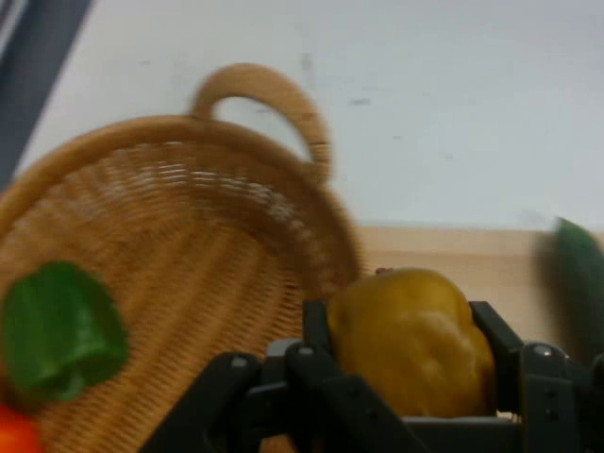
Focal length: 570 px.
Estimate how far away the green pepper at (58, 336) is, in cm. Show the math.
True size ≈ 8.2 cm
Opposite edges: (27, 274), (84, 388)
Size in the image = √((84 − 27)² + (388 − 274)²) = 127 px
Depth = focal length × true size / size in the image = 570 × 8.2 / 127 = 36.8 cm
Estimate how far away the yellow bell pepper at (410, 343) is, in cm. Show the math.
True size ≈ 4.0 cm
Opposite edges: (334, 350), (485, 338)
Size in the image = √((485 − 334)² + (350 − 338)²) = 151 px
Depth = focal length × true size / size in the image = 570 × 4.0 / 151 = 15.1 cm
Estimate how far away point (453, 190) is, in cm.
46.3
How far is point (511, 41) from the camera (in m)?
0.52
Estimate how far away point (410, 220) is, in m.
0.45
